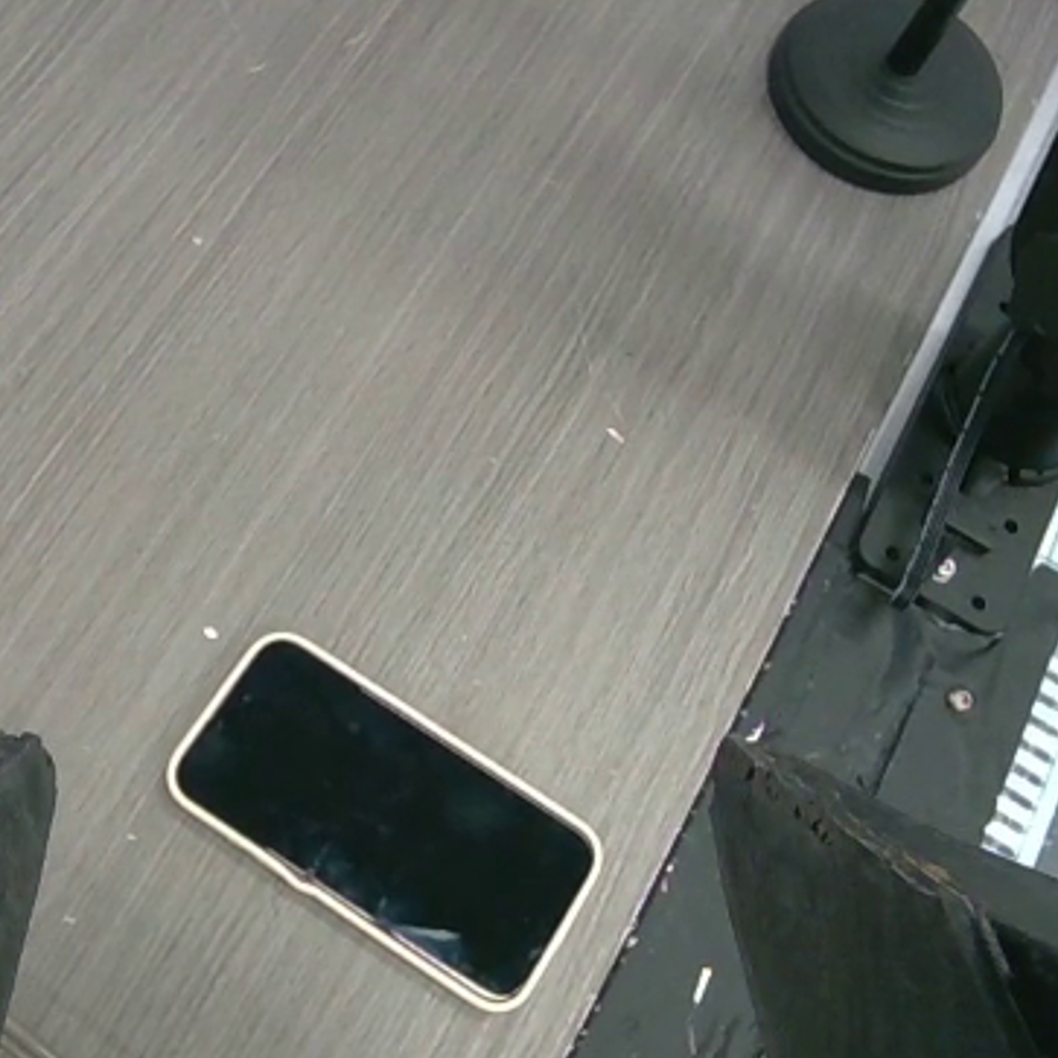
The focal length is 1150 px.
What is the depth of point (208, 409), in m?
0.459
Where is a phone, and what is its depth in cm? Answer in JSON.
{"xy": [307, 767], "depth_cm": 41.1}
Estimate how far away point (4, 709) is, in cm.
41.4
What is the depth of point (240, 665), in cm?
41.8
